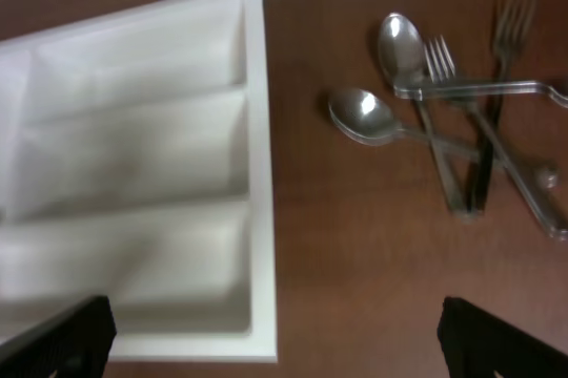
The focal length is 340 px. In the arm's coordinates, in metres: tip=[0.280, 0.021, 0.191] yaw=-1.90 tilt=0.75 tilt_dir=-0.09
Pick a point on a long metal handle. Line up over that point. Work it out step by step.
Long metal handle: at (560, 229)
Going straight down, the gripper lands at: (324, 298)
Error right in the image ~ 0.181 m
Error up in the image ~ 0.052 m
Image right, in the arm's axes = (cos(yaw), sin(yaw)) = (cos(-1.90), sin(-1.90)) = (-0.323, -0.946)
Image up, in the arm's axes = (-sin(yaw), cos(yaw)) = (0.946, -0.323)
Move = error right * image right + error up * image up = 0.181 * (-0.323, -0.946) + 0.052 * (0.946, -0.323) = (-0.009, -0.188) m
Target = tip + move = (0.280, 0.021) + (-0.009, -0.188) = (0.271, -0.167) m
Length of the move = sqrt((-0.009)**2 + (-0.188)**2) = 0.188 m
Lined up to begin with (within 0.02 m)? 0.188 >= 0.02, so no
